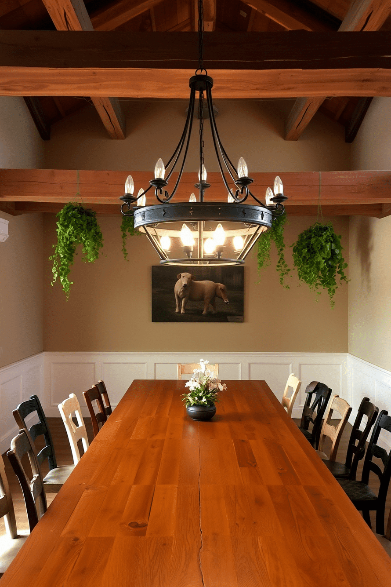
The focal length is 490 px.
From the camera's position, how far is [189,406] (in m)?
3.26

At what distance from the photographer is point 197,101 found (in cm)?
565

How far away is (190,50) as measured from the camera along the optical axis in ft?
8.46

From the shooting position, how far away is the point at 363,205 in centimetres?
533

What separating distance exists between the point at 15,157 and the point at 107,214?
4.37ft

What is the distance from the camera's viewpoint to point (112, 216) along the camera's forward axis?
21.3 ft

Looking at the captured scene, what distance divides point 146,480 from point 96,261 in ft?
15.2

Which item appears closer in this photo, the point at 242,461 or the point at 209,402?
the point at 242,461

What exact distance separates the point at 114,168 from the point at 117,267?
4.22ft

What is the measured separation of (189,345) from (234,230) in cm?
429

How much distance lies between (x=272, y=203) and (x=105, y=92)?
1152mm

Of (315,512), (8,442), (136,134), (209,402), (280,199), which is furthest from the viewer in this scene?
(136,134)

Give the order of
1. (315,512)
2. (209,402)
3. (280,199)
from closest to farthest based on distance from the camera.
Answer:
(315,512)
(280,199)
(209,402)

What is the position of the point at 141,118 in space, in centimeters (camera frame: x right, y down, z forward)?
(-70, -225, 635)

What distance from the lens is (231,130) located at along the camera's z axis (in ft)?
20.9

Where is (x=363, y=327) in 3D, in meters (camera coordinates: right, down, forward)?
(2.05, 0.42, 5.90)

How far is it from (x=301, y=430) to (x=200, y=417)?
4.59 ft

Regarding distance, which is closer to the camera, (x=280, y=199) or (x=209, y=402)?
(x=280, y=199)

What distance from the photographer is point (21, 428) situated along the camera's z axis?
2.72m

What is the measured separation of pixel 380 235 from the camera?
17.8 ft

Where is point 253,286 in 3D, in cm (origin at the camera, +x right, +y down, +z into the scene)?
(78, -10, 652)

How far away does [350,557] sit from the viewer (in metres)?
1.56

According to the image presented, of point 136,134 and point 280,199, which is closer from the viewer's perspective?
point 280,199
